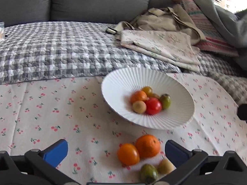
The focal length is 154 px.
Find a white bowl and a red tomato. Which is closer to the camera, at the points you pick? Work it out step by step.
White bowl: at (129, 82), depth ≈ 38.6 cm
Red tomato: at (153, 106), depth ≈ 31.5 cm
Comparison: 31.5 < 38.6
Closer: red tomato
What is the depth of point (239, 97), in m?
0.39
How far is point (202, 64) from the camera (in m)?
0.53
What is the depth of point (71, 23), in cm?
68.6
